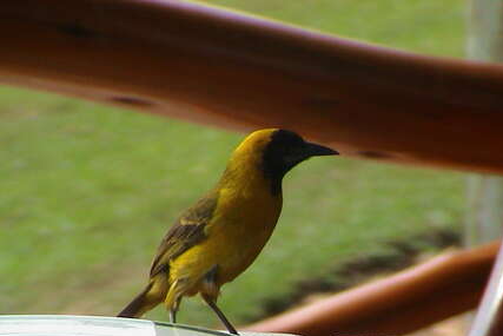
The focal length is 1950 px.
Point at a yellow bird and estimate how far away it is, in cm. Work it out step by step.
Position in the image: (225, 225)
Opposite edges: (140, 315), (296, 136)
Apparent size = √((296 − 140)² + (315 − 136)²) = 237 px
True size ≈ 15.5 cm
Depth = focal length × true size / apparent size = 1950 × 15.5 / 237 = 127.5 cm
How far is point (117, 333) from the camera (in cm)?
133.2
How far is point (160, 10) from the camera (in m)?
1.805
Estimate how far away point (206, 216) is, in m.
1.285
